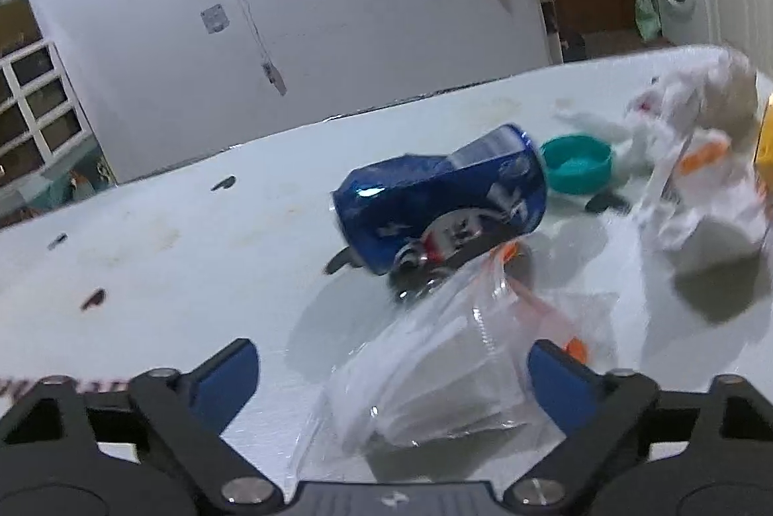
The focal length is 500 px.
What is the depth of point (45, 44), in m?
0.957
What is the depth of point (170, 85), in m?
1.048
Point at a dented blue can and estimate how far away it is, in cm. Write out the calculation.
Location: (411, 210)
Endpoints: (343, 233), (544, 173)
Apparent size = sqrt((544 - 343)^2 + (233 - 173)^2) = 210 px
Physical size ≈ 10.2 cm
Distance from the camera = focal length * physical size / apparent size = 500 * 10.2 / 210 = 24.3 cm
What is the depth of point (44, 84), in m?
0.953
